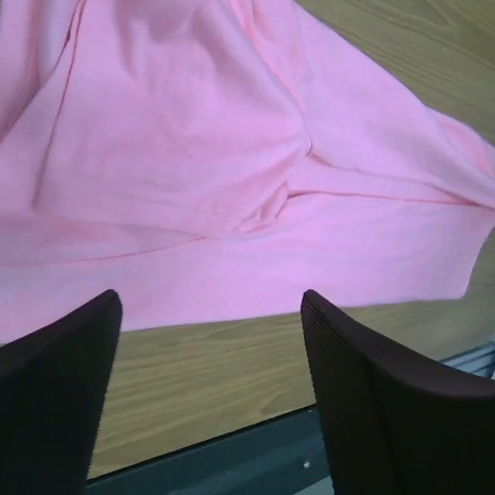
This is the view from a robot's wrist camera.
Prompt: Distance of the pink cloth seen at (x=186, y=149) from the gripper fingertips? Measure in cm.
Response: Approximately 13.3 cm.

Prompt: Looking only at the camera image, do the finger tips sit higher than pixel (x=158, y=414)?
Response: Yes.

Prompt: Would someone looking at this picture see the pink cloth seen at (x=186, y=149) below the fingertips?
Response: No.

